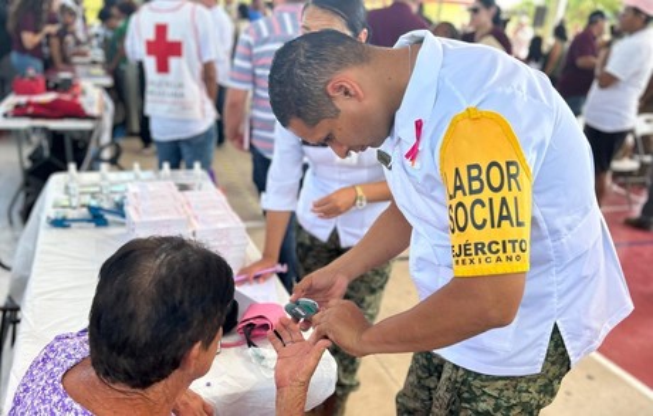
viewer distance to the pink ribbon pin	1.7 meters
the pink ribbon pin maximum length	0.1 meters
